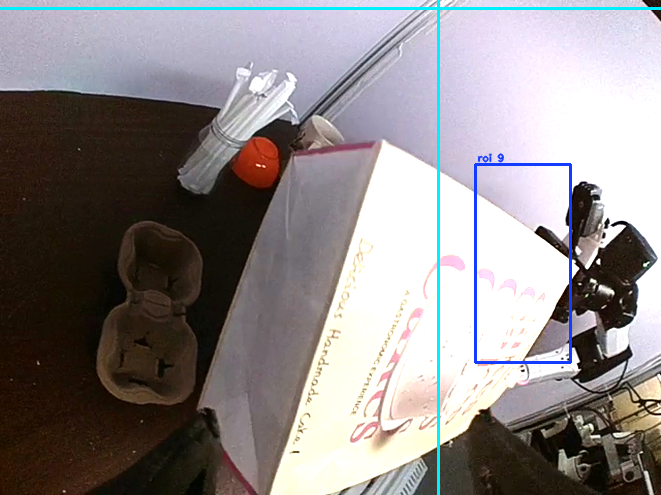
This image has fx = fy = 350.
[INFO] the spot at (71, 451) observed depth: 0.223 m
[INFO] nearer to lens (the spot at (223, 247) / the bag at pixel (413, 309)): The bag at pixel (413, 309)
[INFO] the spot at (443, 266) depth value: 0.155 m
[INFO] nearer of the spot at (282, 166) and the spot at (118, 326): The spot at (118, 326)
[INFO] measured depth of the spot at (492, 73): 0.683 m
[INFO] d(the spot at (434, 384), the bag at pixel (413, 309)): 0.077 m
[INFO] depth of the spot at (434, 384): 0.201 m
